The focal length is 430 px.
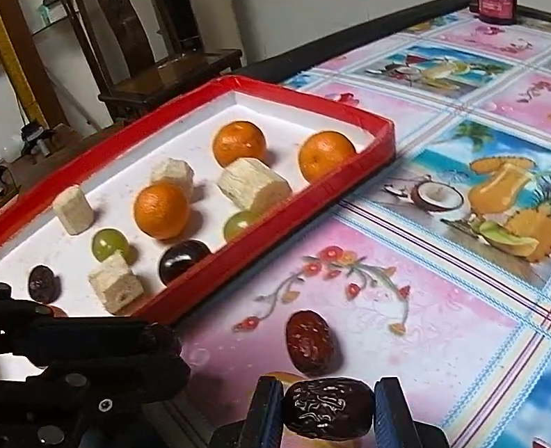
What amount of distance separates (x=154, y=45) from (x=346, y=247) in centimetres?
185.9

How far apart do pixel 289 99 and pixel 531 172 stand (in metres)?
0.193

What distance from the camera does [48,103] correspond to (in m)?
1.742

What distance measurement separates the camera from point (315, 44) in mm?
517

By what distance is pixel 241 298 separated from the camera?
22.0cm

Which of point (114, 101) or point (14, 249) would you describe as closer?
point (14, 249)

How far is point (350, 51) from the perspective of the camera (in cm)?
47.6

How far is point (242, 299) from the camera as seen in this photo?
8.64 inches

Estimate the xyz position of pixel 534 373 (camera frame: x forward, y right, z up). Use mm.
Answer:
(148, 109, -61)

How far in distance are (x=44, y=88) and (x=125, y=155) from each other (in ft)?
5.708

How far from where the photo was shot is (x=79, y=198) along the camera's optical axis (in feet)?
0.959

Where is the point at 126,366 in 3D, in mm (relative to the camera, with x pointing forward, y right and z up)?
(131, -51, -45)

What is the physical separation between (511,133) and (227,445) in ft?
0.970

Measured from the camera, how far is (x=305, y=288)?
8.47 inches

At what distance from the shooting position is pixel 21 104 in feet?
5.532

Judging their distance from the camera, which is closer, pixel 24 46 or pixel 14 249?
pixel 14 249

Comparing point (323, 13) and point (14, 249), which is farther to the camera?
point (323, 13)

